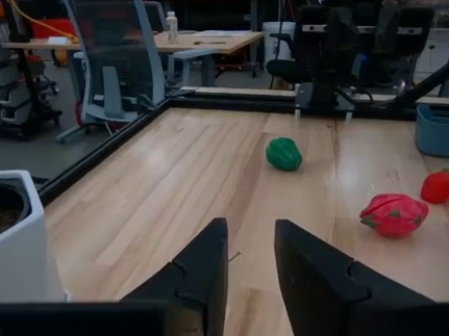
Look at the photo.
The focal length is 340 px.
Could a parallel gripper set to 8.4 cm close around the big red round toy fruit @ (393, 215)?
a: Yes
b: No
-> a
